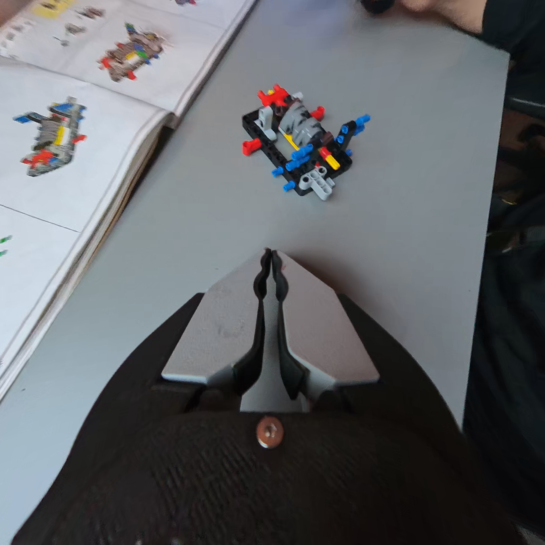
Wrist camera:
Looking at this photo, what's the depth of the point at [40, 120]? 18.1 centimetres.
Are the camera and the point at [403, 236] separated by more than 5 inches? Yes.
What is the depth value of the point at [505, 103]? 29.4 centimetres.
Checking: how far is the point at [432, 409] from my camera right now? 5.7 centimetres.
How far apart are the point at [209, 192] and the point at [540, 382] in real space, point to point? 29.0 centimetres.
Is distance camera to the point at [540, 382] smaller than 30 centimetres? Yes.
